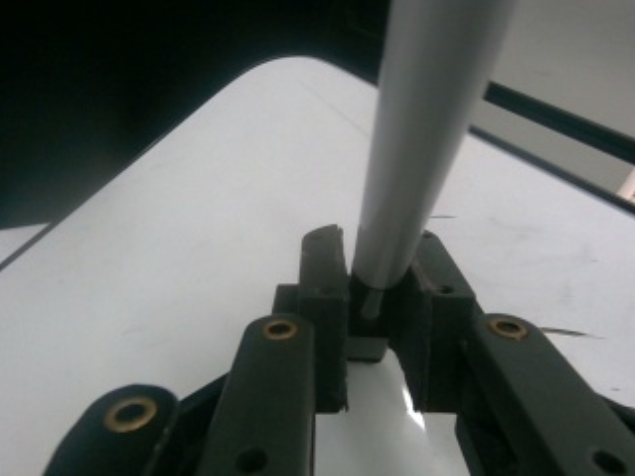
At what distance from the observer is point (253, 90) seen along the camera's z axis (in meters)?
0.186

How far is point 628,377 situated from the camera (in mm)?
98

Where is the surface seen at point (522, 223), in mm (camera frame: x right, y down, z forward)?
(60, -4, 124)

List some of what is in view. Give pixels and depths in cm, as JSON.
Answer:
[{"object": "white pen-like stick", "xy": [415, 139], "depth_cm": 5.6}]

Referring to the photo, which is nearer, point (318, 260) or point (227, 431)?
point (227, 431)

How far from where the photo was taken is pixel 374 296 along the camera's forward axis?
0.089 metres

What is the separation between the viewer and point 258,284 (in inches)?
5.34

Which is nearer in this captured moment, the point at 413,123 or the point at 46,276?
the point at 413,123

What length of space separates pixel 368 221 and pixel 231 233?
85mm

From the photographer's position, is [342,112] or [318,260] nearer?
[318,260]

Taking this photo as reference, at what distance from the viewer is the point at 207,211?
6.23 inches

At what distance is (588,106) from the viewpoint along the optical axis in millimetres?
1191

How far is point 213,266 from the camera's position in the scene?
0.473ft

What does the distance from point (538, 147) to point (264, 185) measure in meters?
1.361

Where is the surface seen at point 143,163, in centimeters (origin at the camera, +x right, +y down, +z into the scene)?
(-7.2, -3.1, 18.2)

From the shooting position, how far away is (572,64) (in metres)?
1.182

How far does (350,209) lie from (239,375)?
0.088 meters

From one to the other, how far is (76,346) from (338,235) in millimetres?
100
